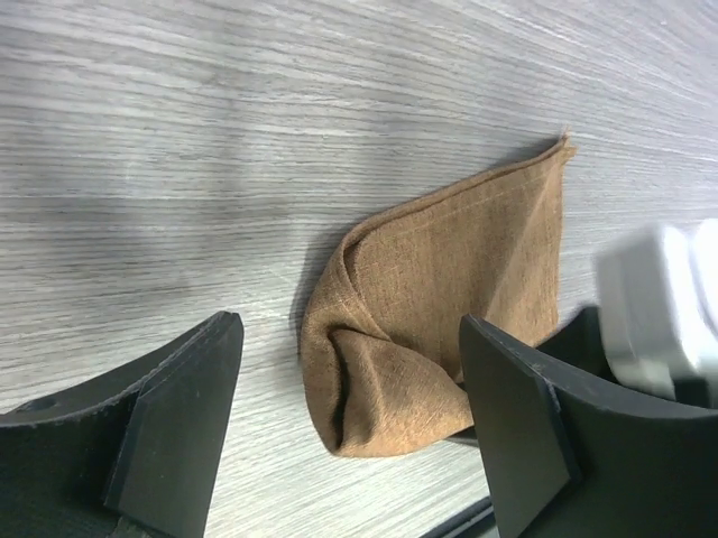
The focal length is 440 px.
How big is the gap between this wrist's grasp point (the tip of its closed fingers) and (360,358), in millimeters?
49

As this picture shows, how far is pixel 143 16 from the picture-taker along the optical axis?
0.434ft

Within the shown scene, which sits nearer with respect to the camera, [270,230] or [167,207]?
[167,207]

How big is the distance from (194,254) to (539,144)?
0.215m

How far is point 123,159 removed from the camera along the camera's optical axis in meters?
0.139

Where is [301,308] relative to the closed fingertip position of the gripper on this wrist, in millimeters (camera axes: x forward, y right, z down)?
(45, -23, -2)

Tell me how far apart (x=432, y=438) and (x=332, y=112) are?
154 millimetres

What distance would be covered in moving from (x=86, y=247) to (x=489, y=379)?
0.129 m

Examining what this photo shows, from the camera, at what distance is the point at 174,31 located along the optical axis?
0.454ft

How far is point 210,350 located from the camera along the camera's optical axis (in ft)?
0.378

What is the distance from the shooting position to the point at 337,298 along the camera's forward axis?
0.646ft

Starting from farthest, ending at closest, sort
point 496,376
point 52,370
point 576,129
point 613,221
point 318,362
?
1. point 613,221
2. point 576,129
3. point 318,362
4. point 52,370
5. point 496,376

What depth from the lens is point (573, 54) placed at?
0.877 feet

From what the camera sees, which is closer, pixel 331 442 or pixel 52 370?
pixel 52 370

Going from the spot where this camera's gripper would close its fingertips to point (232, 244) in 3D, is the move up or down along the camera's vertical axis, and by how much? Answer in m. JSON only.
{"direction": "up", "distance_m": 0.028}

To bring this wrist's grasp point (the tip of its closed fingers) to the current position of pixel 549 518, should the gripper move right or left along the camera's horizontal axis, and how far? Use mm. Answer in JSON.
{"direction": "right", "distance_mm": 39}

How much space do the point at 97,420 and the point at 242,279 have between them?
0.111 m

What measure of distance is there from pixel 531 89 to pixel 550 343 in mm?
146

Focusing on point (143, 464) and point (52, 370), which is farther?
point (52, 370)

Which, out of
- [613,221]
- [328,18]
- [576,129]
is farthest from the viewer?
[613,221]

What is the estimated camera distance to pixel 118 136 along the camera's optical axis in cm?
13.7

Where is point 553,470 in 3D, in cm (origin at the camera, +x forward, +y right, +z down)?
(8.0, 3.5, 3.6)

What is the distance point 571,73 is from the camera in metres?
0.271

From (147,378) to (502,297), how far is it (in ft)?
0.791

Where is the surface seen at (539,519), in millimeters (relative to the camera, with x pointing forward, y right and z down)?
(86, 35, 49)

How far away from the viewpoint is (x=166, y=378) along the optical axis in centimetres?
9.0

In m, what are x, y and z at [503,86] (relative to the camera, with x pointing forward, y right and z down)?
(0.236, 0.077, -0.100)
